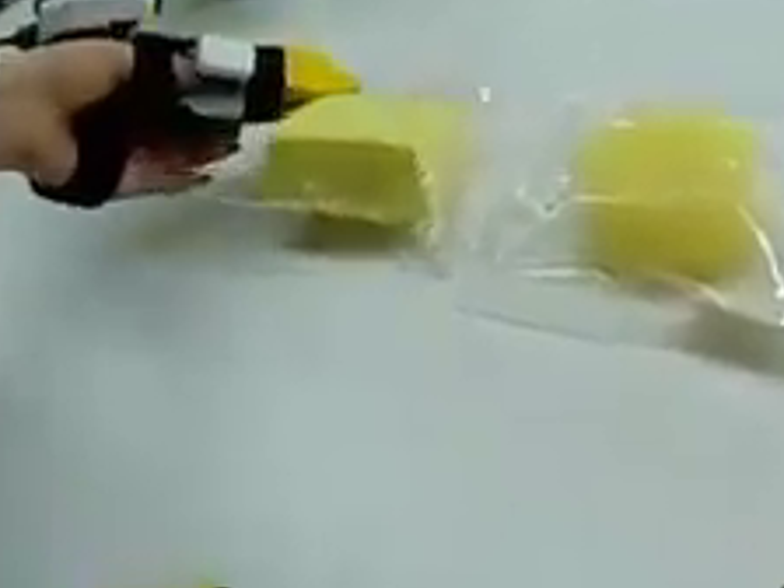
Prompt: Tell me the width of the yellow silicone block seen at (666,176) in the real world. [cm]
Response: That'd be about 7.0 centimetres.

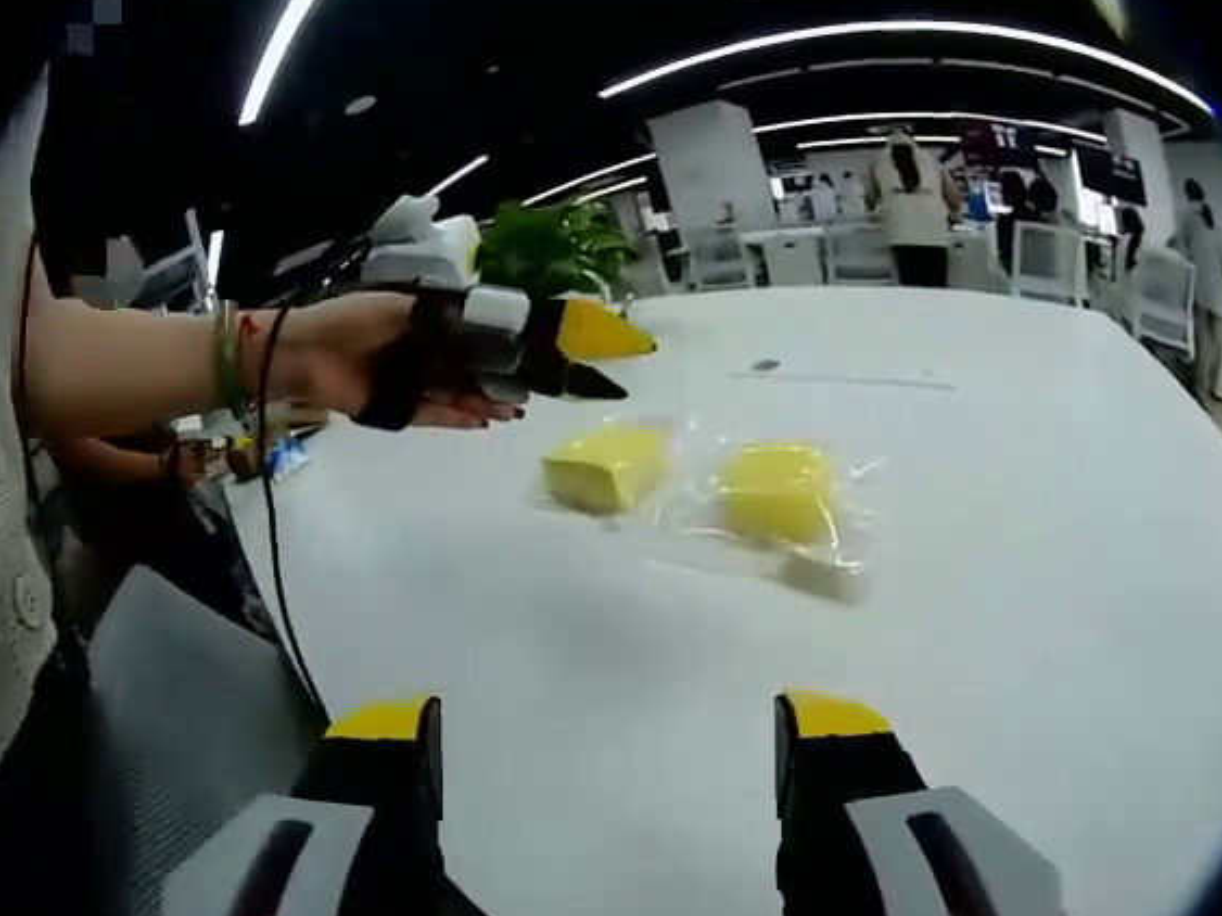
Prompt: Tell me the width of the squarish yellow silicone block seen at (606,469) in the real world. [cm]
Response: That'd be about 10.3 centimetres.

